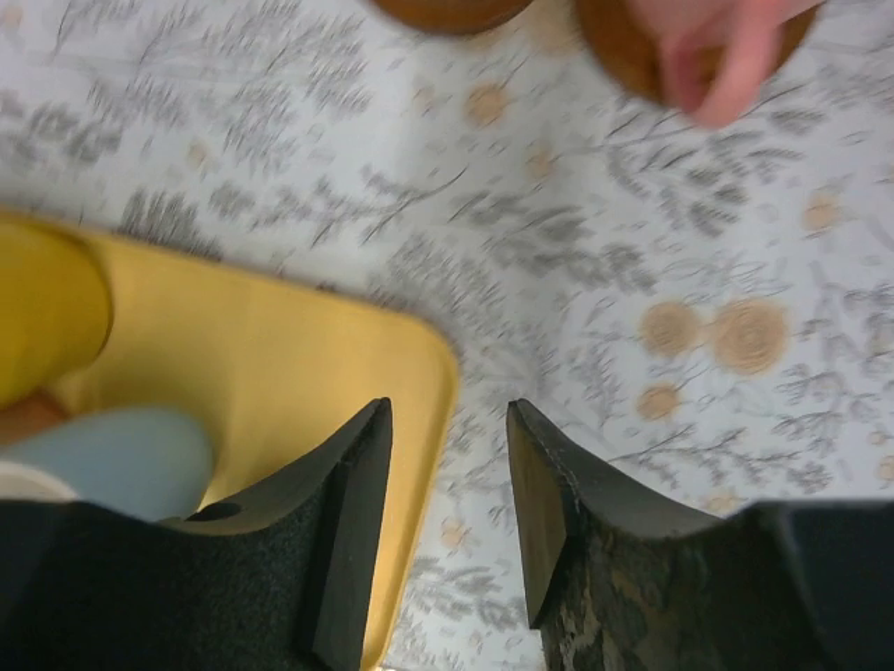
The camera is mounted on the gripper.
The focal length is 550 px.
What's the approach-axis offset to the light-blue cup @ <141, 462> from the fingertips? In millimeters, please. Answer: 28
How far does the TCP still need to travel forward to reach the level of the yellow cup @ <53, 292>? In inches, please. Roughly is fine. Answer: 4
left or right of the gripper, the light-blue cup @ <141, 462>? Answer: left
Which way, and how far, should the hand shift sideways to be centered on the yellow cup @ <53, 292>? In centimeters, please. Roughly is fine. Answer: left: 18
